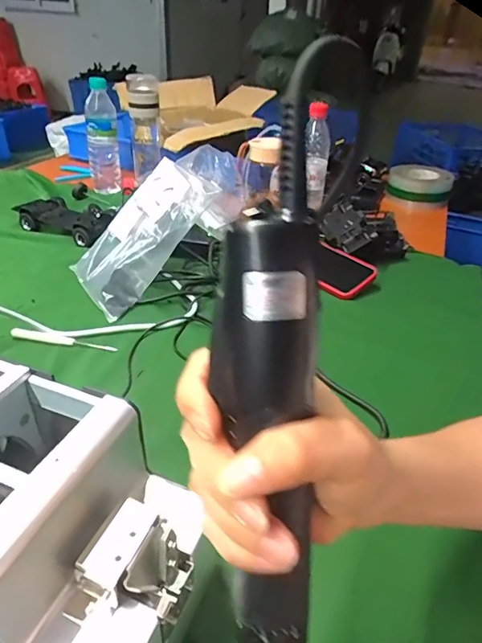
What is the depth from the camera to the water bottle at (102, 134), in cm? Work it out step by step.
Edges: (97, 76), (106, 193)
Actual size across the view: about 24.8 cm
Apparent size = sqrt((106 - 97)^2 + (193 - 76)^2) = 117 px
Focal length: about 450 px
Depth = focal length * actual size / apparent size = 450 * 24.8 / 117 = 95.4 cm
